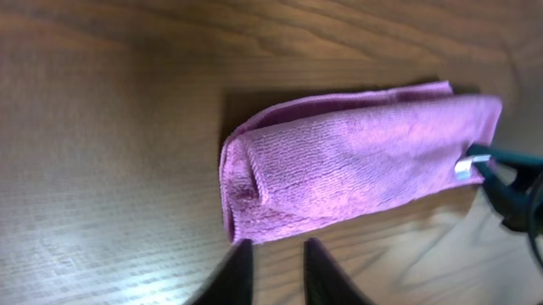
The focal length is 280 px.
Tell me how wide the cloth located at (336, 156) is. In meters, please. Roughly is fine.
Around 0.10 meters, I'd say.
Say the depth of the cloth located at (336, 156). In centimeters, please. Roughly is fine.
About 18 centimeters.
